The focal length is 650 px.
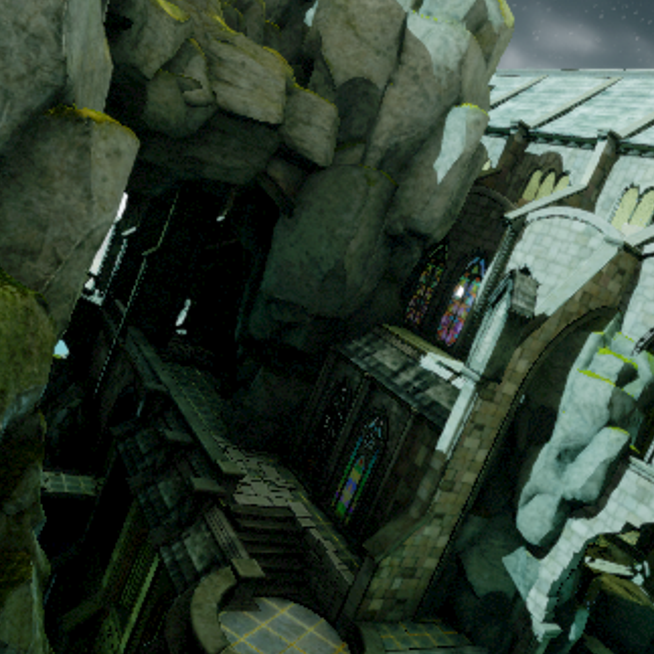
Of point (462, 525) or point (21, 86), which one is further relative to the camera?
point (462, 525)

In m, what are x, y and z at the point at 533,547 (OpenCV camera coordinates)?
(7.31, 7.78, 21.60)

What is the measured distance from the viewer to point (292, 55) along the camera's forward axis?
35.9m

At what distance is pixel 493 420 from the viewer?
2062 centimetres

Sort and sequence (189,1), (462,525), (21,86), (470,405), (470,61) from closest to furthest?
(21,86) < (470,405) < (462,525) < (189,1) < (470,61)

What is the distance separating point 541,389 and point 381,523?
7.51 meters

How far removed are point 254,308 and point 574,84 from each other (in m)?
22.8

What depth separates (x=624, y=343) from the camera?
20.7 m

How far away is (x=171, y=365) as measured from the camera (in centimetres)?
3787

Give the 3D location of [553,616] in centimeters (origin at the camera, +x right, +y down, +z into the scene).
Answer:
(779, 993, 2080)

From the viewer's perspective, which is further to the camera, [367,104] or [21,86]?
[367,104]

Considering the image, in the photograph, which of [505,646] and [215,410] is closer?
[505,646]

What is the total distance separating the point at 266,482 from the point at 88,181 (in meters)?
16.6

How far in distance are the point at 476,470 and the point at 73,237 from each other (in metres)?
14.1

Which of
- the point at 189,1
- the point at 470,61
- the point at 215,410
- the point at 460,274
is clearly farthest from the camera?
the point at 215,410

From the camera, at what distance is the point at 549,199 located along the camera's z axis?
88.2 feet

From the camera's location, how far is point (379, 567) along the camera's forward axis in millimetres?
20465

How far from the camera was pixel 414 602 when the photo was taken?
855 inches

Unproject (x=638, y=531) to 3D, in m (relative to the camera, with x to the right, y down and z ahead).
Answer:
(19.73, 12.94, 37.80)

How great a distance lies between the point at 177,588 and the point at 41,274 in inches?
504

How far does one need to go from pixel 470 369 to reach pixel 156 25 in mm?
13397

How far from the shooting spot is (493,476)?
22.1 metres

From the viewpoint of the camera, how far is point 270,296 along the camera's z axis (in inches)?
1109
